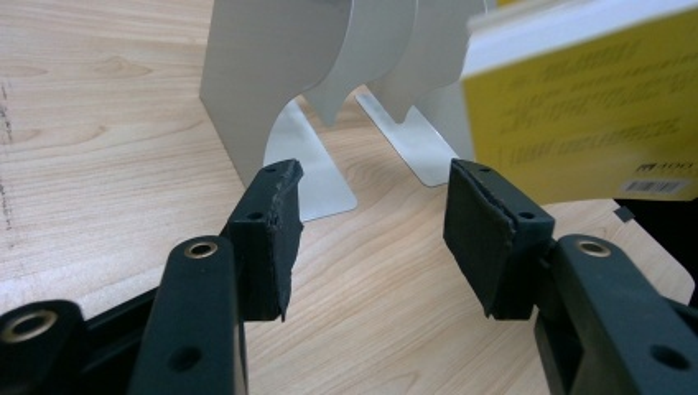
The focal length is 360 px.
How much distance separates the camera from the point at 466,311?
26.7 centimetres

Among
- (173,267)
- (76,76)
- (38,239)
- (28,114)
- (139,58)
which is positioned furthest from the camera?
(139,58)

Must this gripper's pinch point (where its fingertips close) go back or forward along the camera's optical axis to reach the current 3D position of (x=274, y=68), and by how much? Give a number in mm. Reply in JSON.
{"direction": "forward", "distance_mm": 78}

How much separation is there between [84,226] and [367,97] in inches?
11.66

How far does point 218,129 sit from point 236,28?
0.263ft

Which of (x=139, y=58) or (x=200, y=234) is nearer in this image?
(x=200, y=234)

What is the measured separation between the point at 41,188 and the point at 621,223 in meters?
0.618

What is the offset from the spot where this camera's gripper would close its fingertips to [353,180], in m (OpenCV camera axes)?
(-0.007, -0.017, 0.195)

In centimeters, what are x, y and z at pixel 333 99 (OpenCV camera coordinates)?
(-1.3, -7.9, 28.7)

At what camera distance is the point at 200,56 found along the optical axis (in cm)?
32.3

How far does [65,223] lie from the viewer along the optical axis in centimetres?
18.8

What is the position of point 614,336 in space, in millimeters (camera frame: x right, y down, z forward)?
(38, 20, 51)

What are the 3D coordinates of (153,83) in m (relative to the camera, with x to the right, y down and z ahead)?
(-0.153, -0.090, 0.279)

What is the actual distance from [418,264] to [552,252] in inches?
8.11

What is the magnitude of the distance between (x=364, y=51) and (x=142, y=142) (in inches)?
6.46

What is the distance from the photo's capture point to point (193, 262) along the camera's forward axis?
7.0 centimetres

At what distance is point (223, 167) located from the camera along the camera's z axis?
0.256 m

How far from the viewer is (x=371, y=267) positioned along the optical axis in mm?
255

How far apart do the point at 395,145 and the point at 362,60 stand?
12.7 centimetres

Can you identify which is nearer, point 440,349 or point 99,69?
point 440,349

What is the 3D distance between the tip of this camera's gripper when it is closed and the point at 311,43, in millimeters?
89

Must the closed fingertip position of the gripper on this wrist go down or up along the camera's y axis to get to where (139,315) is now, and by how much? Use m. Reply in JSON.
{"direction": "down", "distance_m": 0.021}

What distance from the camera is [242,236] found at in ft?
0.257

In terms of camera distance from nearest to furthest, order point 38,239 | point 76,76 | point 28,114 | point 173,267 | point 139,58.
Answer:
point 173,267, point 38,239, point 28,114, point 76,76, point 139,58

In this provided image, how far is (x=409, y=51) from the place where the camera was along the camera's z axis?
13.09 inches

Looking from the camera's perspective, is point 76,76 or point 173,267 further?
point 76,76

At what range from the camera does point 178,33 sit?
0.331 m
